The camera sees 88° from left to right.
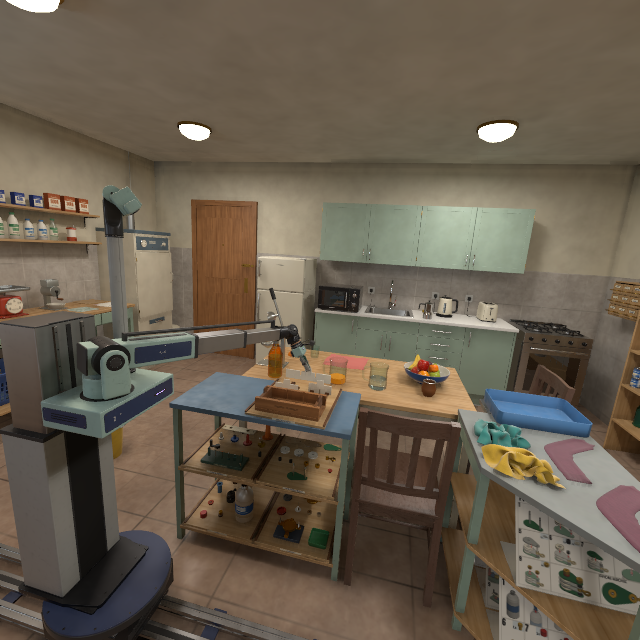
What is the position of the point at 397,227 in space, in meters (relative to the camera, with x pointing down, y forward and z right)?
(-1.021, 3.650, 0.855)

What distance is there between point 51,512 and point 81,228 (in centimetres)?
335.2

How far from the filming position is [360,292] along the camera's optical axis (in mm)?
3620

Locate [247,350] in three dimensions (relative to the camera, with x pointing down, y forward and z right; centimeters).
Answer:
(43.2, 467.9, -102.6)

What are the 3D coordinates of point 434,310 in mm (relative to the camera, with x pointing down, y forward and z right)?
(-116, 4038, 1398)

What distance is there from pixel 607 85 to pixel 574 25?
720mm

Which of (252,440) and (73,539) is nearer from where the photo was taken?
(73,539)

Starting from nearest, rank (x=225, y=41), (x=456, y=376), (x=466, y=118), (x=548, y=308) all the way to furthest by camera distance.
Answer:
(x=225, y=41) → (x=456, y=376) → (x=466, y=118) → (x=548, y=308)

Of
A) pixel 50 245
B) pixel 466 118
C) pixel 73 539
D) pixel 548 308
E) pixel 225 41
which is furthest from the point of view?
pixel 548 308

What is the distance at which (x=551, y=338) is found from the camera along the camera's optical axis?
3.25 m

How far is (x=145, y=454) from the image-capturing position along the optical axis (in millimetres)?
2466

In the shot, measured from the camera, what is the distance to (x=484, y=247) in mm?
3496

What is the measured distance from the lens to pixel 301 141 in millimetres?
3264

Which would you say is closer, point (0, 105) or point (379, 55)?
point (379, 55)

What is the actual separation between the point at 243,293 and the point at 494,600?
3.91 metres

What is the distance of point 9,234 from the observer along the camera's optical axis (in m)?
2.82

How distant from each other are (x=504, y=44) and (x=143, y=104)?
2517 millimetres

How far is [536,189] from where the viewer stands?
3.56 m

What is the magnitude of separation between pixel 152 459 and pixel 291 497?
1146 millimetres

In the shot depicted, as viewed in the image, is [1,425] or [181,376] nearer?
[1,425]

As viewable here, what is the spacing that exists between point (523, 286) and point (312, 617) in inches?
146.15

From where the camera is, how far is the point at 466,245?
3531 millimetres

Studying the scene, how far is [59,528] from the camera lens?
117.9 cm
